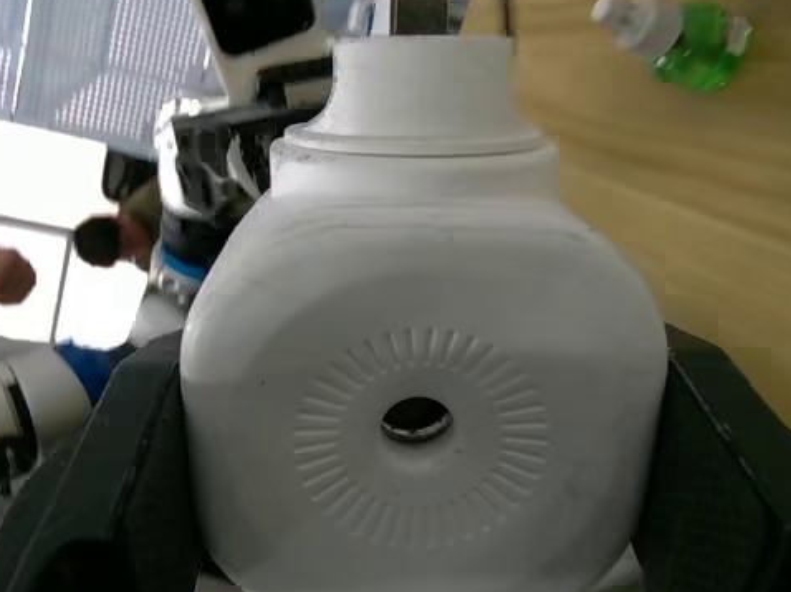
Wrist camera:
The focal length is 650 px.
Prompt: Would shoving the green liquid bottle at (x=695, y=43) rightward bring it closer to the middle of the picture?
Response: no

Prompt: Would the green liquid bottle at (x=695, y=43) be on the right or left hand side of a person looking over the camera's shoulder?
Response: right

